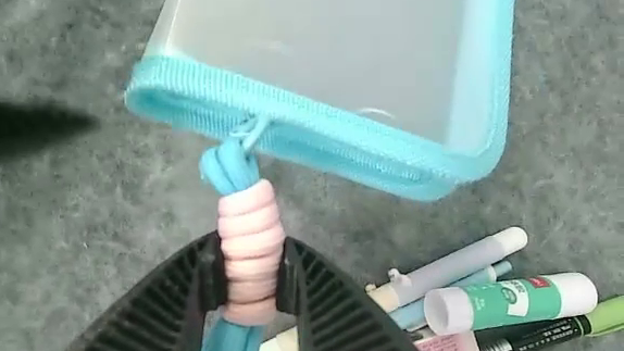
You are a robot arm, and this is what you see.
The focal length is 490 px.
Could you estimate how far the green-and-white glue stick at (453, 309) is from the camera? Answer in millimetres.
217 mm
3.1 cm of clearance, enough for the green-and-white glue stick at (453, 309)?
Yes
